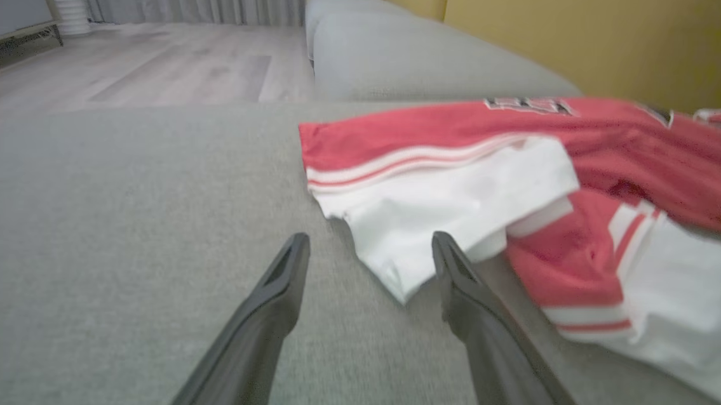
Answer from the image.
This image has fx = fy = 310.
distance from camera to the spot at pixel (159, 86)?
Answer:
Roughly 1522 millimeters
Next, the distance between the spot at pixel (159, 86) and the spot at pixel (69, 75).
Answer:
Roughly 579 millimeters
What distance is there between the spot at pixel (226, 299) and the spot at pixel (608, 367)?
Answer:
Roughly 178 millimeters
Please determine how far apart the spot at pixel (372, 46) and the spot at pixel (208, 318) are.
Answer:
Roughly 765 millimeters
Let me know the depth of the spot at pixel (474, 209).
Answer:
Roughly 153 millimeters
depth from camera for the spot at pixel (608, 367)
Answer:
Roughly 130 millimeters
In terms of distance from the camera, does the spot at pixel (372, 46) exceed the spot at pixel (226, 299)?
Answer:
Yes
